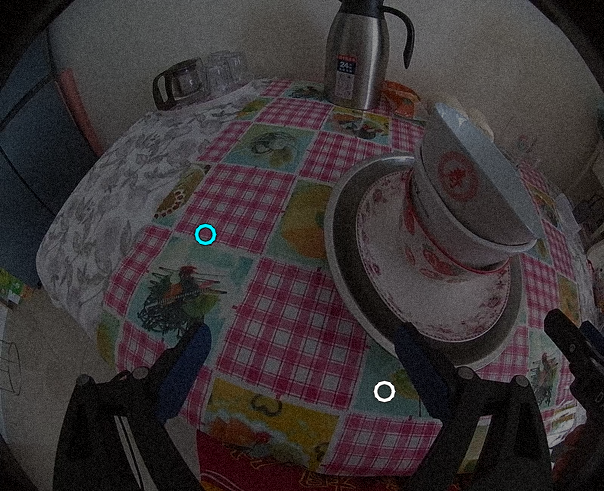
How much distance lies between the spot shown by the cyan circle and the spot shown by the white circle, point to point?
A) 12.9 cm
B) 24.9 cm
B
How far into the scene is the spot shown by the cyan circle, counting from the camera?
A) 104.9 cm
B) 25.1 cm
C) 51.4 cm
B
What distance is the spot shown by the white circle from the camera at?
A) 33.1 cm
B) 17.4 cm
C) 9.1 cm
B
